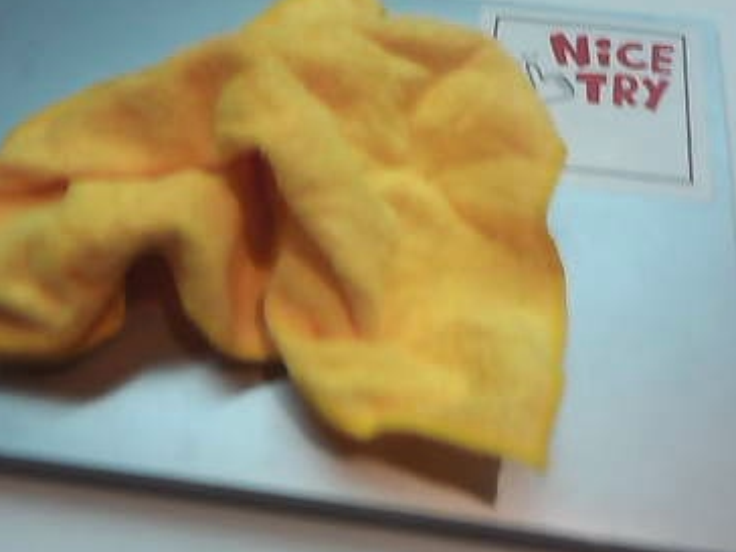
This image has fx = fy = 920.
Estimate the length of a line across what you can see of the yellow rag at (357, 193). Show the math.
True size ≈ 17.5 cm
Endpoints: (27, 120), (548, 235)
Size in pixels = sqrt((548 - 27)^2 + (235 - 120)^2) = 534 px
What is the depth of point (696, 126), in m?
0.353
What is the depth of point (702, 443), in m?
0.289
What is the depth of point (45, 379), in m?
0.302
